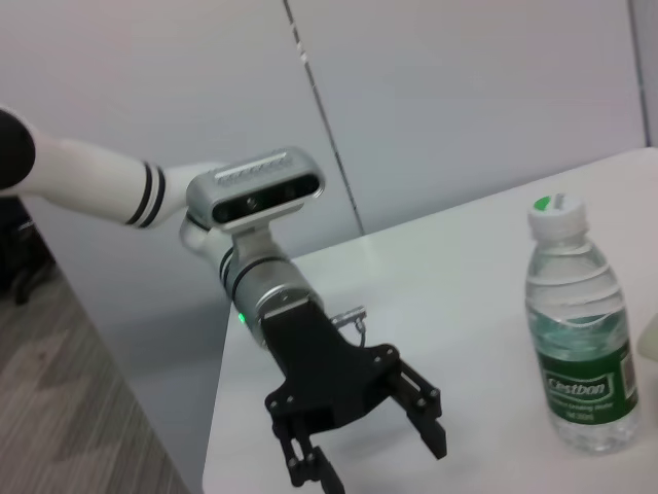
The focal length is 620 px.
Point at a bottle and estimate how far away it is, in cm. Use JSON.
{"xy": [576, 340], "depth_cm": 38.4}
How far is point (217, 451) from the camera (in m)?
0.543
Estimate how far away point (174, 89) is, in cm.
76.7
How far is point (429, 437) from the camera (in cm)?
37.4
